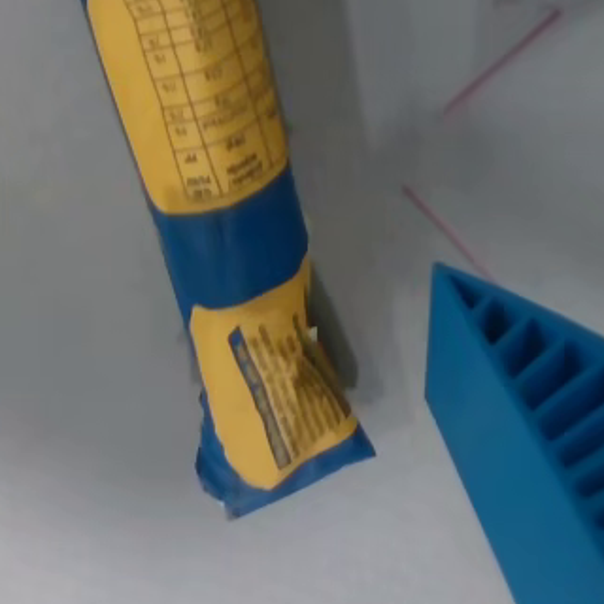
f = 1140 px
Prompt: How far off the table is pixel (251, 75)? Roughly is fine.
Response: About 28 mm

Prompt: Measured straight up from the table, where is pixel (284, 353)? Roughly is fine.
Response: About 32 mm

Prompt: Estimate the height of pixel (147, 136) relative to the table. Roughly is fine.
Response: About 30 mm

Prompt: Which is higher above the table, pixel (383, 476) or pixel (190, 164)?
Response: Pixel (190, 164)

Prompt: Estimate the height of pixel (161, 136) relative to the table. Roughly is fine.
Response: About 32 mm

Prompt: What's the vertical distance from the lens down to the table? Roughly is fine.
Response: About 253 mm

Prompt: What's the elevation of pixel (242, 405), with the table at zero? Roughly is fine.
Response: About 31 mm

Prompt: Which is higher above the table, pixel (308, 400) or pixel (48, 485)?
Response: Pixel (308, 400)

